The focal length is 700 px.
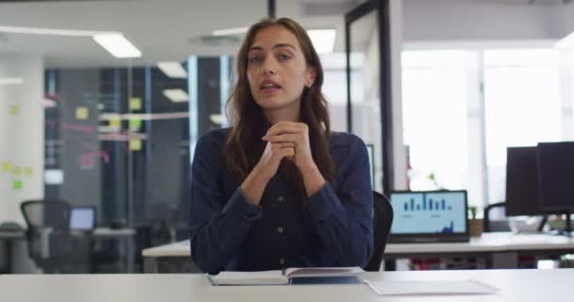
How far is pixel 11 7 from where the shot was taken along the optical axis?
24.0 feet

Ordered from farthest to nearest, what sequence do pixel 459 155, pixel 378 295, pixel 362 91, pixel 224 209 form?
1. pixel 459 155
2. pixel 362 91
3. pixel 224 209
4. pixel 378 295

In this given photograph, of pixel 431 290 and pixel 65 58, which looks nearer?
pixel 431 290

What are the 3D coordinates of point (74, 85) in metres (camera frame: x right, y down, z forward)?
(-2.43, -0.75, 8.02)

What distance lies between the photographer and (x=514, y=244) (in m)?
3.56

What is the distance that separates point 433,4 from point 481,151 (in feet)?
8.51

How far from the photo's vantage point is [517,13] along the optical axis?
8.31 metres

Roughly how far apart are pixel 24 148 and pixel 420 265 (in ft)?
18.3

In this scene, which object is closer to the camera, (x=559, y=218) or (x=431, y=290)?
(x=431, y=290)

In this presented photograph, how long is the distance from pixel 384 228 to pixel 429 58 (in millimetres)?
7762

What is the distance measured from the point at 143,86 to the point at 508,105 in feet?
16.6

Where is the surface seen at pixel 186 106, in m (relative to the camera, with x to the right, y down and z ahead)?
(-1.17, -0.52, 8.21)

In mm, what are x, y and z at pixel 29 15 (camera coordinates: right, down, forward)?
(-2719, -1432, 7438)

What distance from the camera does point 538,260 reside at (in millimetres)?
3764

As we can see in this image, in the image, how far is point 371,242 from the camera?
1.98m

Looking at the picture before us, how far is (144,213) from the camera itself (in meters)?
8.15

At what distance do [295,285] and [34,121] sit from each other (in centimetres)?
704

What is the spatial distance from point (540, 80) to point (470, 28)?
209cm

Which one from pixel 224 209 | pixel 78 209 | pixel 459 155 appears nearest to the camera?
pixel 224 209

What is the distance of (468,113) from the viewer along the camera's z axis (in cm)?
987

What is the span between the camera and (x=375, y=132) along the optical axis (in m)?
6.29

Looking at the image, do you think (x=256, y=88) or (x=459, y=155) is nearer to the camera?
(x=256, y=88)

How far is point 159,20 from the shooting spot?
7.69 metres
